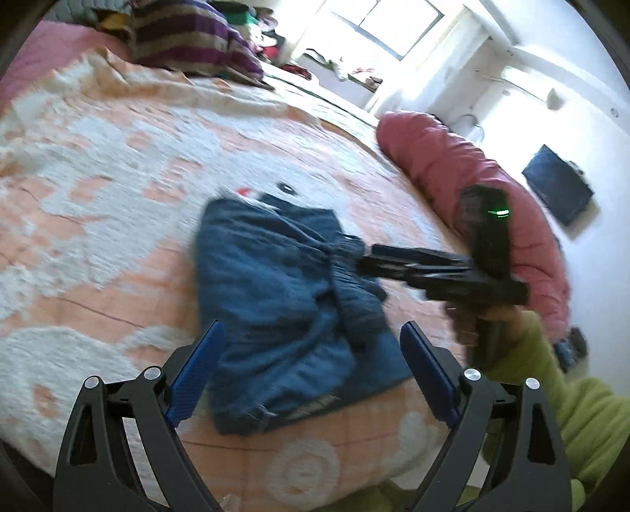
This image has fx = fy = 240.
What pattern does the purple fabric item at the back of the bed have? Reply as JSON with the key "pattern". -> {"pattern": "striped"}
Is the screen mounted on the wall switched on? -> No, it's dark.
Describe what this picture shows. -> A gripper with blue pads reaches toward folded denim on a bed with an orange and white cover, while a person in a green sleeve holds another black device beside it in a bright room.
Depth check: which is nearer the camera, pixel column 451, row 226 or pixel column 230, row 314? -> pixel column 230, row 314
Check which of pixel column 328, row 72 and the rolled pink quilt at pixel column 467, row 163 is farther from the camera. -> pixel column 328, row 72
